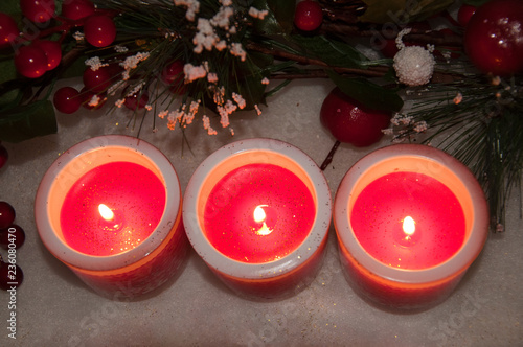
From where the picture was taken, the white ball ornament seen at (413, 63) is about 15 inches away.
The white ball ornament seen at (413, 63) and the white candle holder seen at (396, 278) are 4 inches apart.
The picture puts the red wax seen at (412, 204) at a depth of 16 inches.
